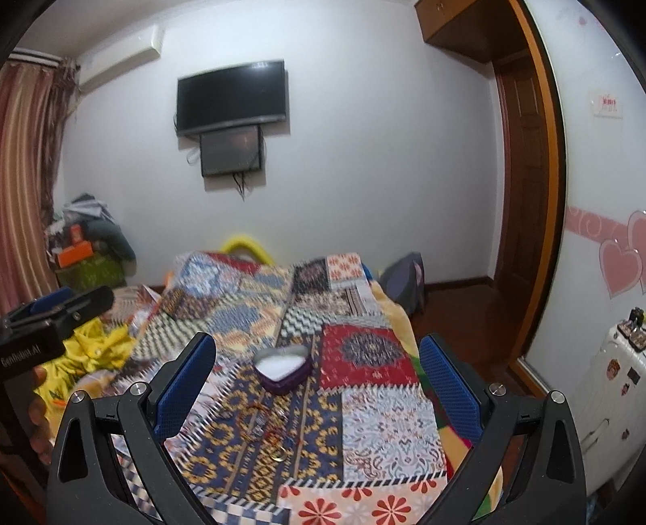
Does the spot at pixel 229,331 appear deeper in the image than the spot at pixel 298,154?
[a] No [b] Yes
a
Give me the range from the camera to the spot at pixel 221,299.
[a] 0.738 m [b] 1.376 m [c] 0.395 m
a
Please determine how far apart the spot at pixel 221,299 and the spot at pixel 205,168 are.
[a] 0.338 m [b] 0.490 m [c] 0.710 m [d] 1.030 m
d
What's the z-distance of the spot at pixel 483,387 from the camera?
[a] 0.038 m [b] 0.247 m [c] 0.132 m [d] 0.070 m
d
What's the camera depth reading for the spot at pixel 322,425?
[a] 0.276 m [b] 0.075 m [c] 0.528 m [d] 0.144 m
a
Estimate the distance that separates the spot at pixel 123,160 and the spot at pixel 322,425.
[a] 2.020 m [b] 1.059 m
a
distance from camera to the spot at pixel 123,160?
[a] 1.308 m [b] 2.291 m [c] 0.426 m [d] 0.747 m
a
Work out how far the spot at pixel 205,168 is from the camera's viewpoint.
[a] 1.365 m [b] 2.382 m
a
